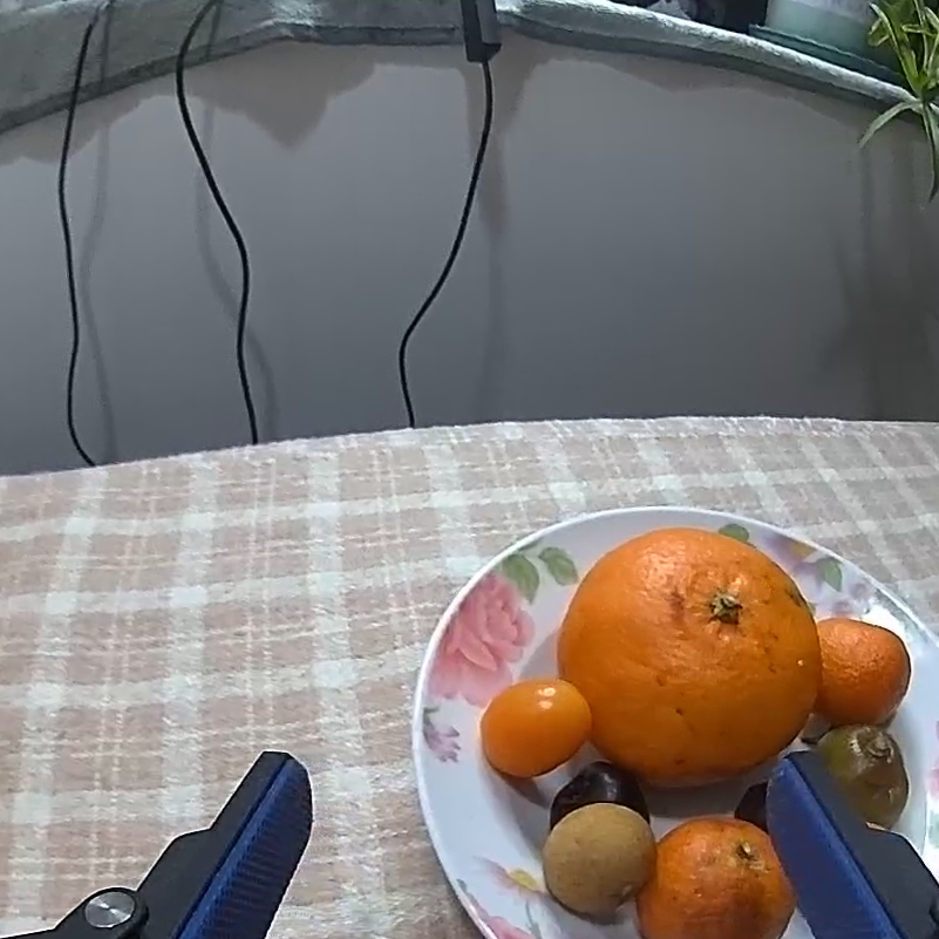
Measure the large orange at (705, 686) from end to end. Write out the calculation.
Actual size ≈ 6.8 cm
Endpoints: (636, 537), (744, 770)
Size in pixels = sqrt((744 - 636)^2 + (770 - 537)^2) = 257 px
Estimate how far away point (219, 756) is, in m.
0.189
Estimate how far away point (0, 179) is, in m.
0.286
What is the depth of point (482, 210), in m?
0.416
